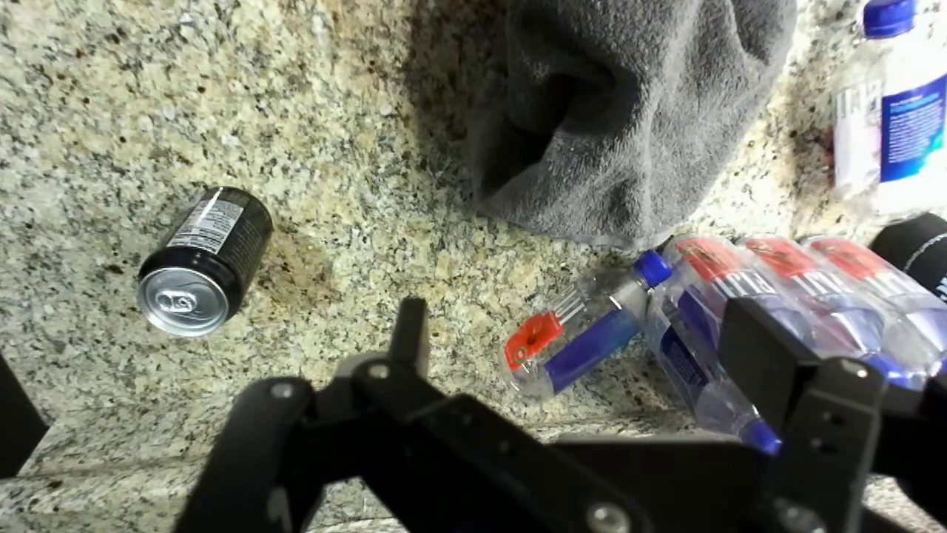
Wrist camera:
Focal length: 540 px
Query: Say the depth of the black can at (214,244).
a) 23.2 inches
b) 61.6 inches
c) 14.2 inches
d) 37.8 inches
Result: c
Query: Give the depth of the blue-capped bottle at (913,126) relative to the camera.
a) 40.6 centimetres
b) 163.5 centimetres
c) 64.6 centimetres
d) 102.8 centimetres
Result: a
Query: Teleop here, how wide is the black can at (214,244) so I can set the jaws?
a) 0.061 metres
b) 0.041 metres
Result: a
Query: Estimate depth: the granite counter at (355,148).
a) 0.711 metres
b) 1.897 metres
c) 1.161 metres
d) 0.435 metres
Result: d
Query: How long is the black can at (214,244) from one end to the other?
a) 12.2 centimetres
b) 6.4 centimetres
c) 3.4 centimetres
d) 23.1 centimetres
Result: a
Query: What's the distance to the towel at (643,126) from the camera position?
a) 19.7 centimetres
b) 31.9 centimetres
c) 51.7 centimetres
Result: b
